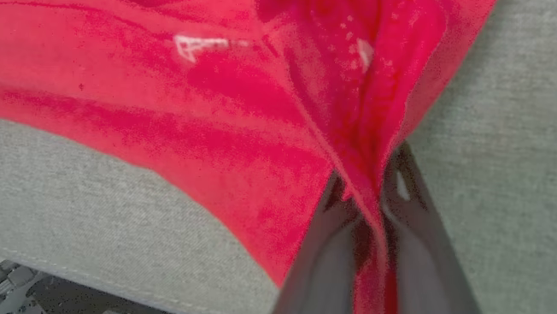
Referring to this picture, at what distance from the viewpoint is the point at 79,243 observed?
0.623 ft

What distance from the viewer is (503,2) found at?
9.6 centimetres

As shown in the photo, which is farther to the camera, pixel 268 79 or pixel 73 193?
pixel 73 193

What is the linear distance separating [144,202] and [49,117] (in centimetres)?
4.9

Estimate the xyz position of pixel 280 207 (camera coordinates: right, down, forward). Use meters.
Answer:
(0.001, 0.016, 0.137)

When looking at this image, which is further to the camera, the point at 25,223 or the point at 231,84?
the point at 25,223

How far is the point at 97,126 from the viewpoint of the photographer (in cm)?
16.6

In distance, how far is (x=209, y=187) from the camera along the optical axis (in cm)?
15.0

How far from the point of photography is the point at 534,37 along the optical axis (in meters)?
0.09

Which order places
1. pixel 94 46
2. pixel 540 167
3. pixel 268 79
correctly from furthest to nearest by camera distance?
pixel 94 46, pixel 268 79, pixel 540 167

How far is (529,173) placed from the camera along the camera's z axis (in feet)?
0.33

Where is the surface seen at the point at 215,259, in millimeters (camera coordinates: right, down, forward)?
(-21, 35, 157)

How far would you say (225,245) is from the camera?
153 mm

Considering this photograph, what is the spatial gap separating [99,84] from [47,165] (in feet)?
0.17

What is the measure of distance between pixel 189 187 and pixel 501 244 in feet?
0.34

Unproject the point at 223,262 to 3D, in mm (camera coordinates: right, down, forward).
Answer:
(-18, 36, 155)

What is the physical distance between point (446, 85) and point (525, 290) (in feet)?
0.20

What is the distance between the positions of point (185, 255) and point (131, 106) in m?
0.06

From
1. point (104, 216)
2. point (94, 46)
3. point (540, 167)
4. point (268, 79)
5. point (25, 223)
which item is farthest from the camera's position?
point (25, 223)

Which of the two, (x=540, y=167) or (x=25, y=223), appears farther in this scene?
(x=25, y=223)

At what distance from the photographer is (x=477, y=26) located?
0.10m

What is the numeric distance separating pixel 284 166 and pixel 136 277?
83 millimetres

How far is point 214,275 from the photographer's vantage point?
0.16m
